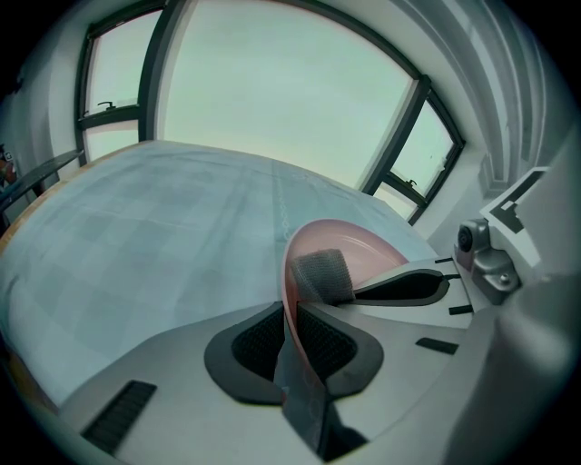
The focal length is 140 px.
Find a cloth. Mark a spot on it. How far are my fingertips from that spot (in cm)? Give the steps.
Where the fingertips would meet: pixel (299, 296), depth ≈ 11.0 cm
Cloth: pixel (322, 275), depth ≈ 12.1 cm
Ahead = object depth - fingertip depth = 12.1 - 11.0 = 1.1 cm
Right of the fingertips ≈ 2.2 cm
Down from the fingertips ≈ -1.4 cm
Total distance = √(ahead² + right² + down²) = √(1.1² + 2.2² + (-1.4)²) = 2.8 cm
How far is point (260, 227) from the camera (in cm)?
19.5
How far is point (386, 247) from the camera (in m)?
0.222
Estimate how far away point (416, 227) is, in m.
1.228
